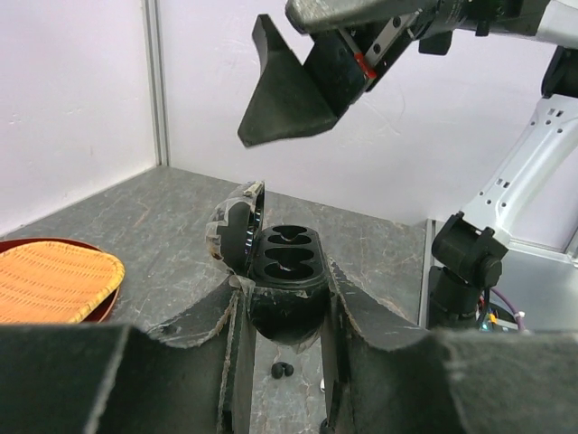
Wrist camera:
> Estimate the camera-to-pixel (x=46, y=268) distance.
Roughly 52.0 cm.
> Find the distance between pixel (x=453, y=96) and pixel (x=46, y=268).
approx 77.4 cm
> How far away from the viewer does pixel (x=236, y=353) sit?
7.9 cm from the camera.
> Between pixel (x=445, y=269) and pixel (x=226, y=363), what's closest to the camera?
Pixel (x=226, y=363), by the look of it.
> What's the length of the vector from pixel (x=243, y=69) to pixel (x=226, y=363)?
About 84.9 cm, straight-line.
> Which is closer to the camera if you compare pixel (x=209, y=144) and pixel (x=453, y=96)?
Pixel (x=453, y=96).
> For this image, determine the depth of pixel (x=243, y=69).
The depth is 82.2 cm.
